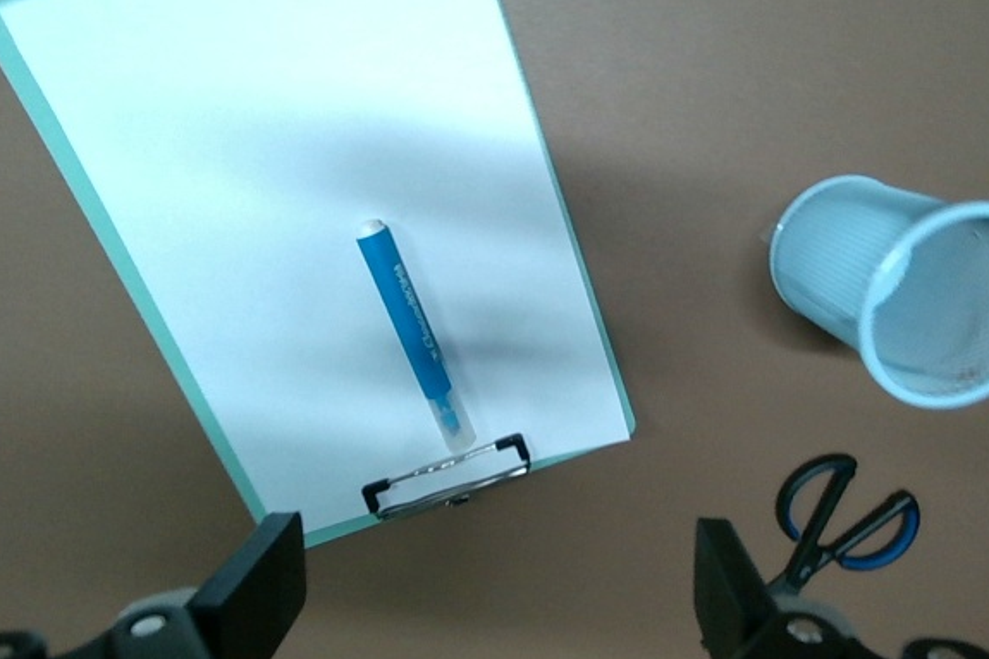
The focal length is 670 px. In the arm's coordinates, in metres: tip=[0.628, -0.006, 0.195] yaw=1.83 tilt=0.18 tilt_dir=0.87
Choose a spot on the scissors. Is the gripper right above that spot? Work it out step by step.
Scissors: pixel (812, 534)
Going straight down, the gripper lands at: (486, 309)
Offset right in the picture ~ 0.197 m
Offset up in the picture ~ -0.154 m
Picture right, in the arm's axes = (cos(yaw), sin(yaw)) = (cos(1.83), sin(1.83)) = (-0.256, 0.967)
Picture up, in the arm's axes = (-sin(yaw), cos(yaw)) = (-0.967, -0.256)
Move = offset right * picture right + offset up * picture up = 0.197 * (-0.256, 0.967) + (-0.154) * (-0.967, -0.256) = (0.098, 0.230) m
Goal = tip + move = (0.628, -0.006) + (0.098, 0.230) = (0.726, 0.224) m
Length of the move = sqrt(0.098**2 + 0.230**2) = 0.250 m
Lined up (within 0.02 m)? 0.250 >= 0.02, so no
